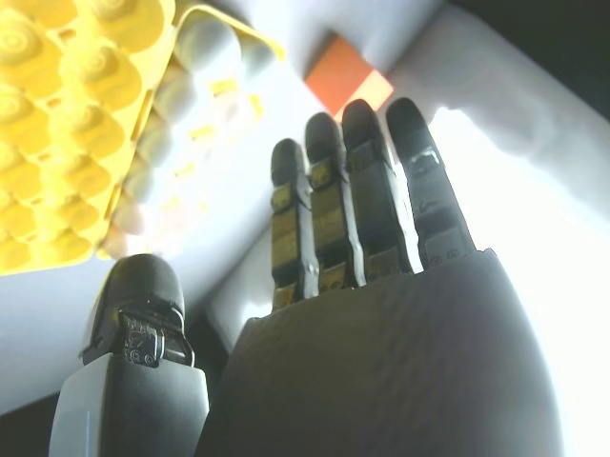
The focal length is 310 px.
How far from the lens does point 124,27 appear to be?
13.1 centimetres

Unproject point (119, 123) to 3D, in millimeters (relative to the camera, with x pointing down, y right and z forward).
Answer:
(-59, -104, 158)

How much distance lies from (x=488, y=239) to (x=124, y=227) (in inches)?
19.29

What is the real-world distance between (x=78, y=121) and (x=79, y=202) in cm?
7.2

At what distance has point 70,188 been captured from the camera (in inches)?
7.28

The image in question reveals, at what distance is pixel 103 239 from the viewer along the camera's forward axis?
0.242 m

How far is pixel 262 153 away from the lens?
405mm

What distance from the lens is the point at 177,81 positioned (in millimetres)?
174

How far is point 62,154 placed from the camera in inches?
6.40

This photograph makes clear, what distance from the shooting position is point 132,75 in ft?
0.472

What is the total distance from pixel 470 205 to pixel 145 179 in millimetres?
463

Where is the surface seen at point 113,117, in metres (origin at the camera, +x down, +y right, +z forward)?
(-0.060, -0.105, 0.154)

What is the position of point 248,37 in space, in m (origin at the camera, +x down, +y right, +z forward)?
(-0.135, -0.051, 0.209)

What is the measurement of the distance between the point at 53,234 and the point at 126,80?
0.133 m

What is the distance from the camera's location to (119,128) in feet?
0.521

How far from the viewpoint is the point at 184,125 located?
18.9 centimetres
